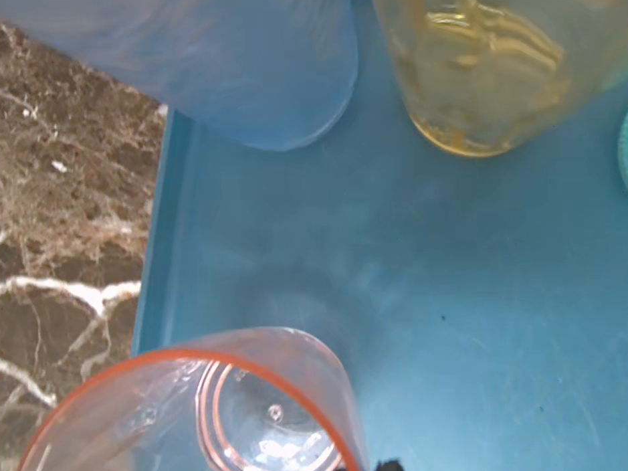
please estimate depth for the spot at pixel (515, 211) -> About 16.7 centimetres.
Work out which of the spot at pixel (77, 354) and the spot at pixel (307, 330) is closer to the camera. -> The spot at pixel (307, 330), by the look of it.
What's the as-the-crow-flies distance from the spot at pixel (515, 211) to the spot at pixel (450, 245)? -> Just about 2.8 centimetres.
Give the 3D distance separating the spot at pixel (77, 354) and the spot at pixel (366, 418). -> About 12.8 centimetres apart.
